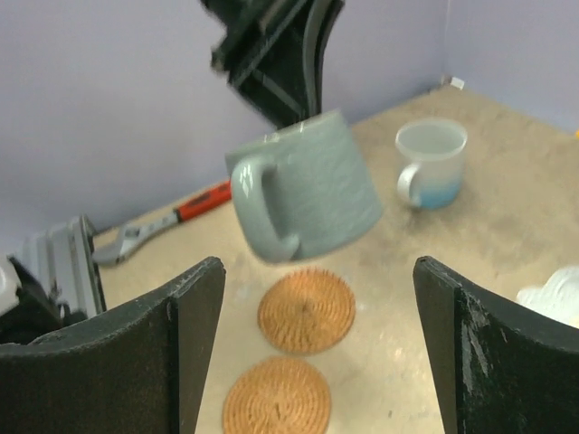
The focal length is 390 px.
Drag the white mug at <431, 139> horizontally toward the nearest side edge of the frame. Which of its sides is at the front, right or left? right
After mirroring the image horizontally, which of the two has the larger x coordinate, the white mug at <431, 139> or the red handle? the red handle
Which way should a wrist camera swing, left or right, to re-center its view from the red handle to the grey mug at <306, 201>? right
With only the camera's flash as light, would the red handle receive less flash light than the grey mug at <306, 201>? yes
Assuming identical actual sizes, which would cover more pixels: the red handle or the grey mug at <306, 201>? the grey mug
